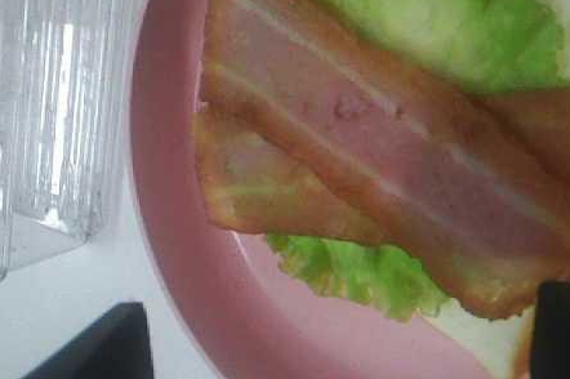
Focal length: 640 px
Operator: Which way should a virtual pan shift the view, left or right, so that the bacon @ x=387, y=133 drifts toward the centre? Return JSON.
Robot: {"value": "right"}
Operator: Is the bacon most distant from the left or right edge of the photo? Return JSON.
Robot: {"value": "left"}
